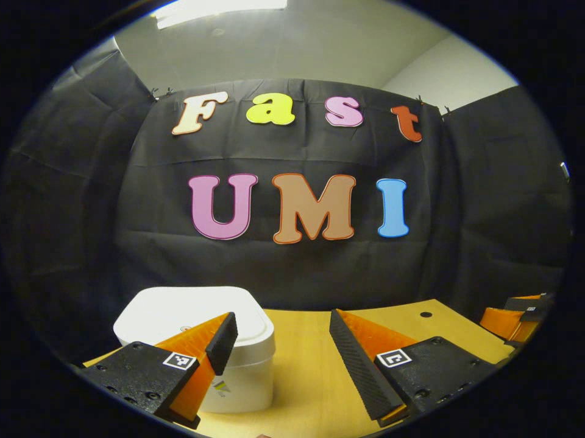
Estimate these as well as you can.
In terms of distance from the camera, does the point at [338, 334] exceed the point at [251, 185]? Yes or no?
No

Is it more than 50 centimetres from the camera to the point at [376, 228]? Yes or no?
Yes

What's the camera's distance to the point at [269, 236]? Measure in centimetres. Digits only.
73.2

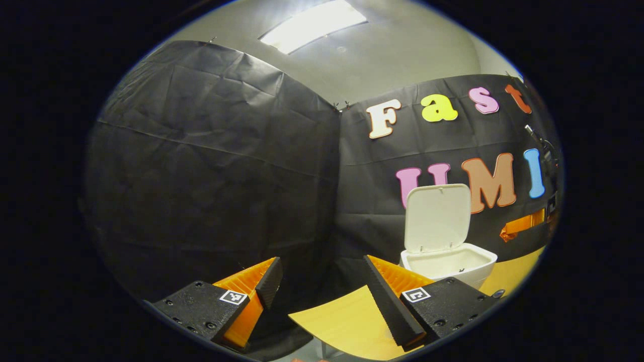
In terms of distance from the camera, does the point at [330, 123] exceed the point at [300, 130]? Yes or no?
Yes

Is it more than 200 centimetres from the camera to the point at [343, 207]? Yes or no?
No

What's the camera's distance to the point at [229, 281]? Measure in centimetres. Digits only.
7.5

